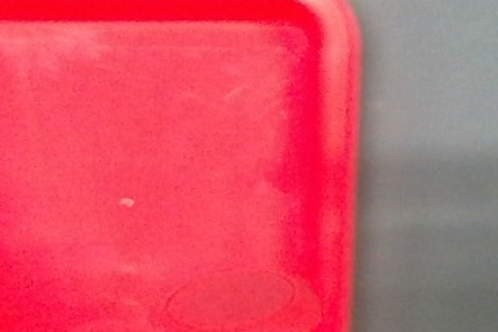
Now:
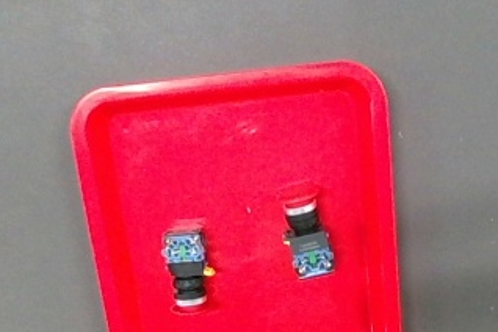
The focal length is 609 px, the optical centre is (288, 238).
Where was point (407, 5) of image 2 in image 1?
out of view
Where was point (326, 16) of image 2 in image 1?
out of view
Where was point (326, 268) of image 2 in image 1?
hidden
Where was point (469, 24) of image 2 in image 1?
out of view
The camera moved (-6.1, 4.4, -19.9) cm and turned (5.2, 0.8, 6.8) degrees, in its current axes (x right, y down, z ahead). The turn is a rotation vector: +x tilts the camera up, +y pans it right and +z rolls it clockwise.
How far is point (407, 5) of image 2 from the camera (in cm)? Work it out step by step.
Match in image 1: out of view, so can't triangulate
Depth by eye ≈ 50.7 cm
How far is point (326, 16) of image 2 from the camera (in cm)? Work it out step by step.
Match in image 1: out of view, so can't triangulate
Depth by eye ≈ 50.9 cm
